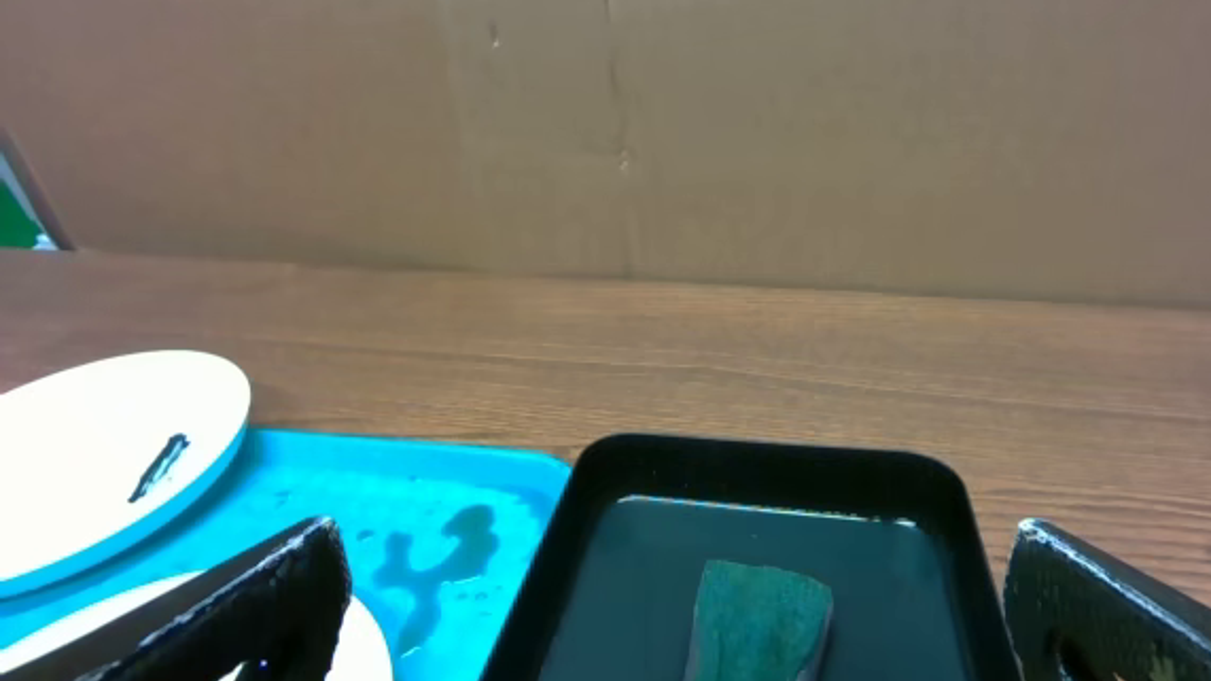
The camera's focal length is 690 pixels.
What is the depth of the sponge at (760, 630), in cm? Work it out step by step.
Real span ≈ 5.1 cm
Endpoints: (694, 622), (826, 639)
Span in pixels = sqrt((826 - 694)^2 + (639 - 622)^2) = 133 px
Depth = focal length * real span / span in pixels = 690 * 5.1 / 133 = 26.5 cm
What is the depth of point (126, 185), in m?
0.765
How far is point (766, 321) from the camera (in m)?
0.573
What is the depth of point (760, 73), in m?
0.548
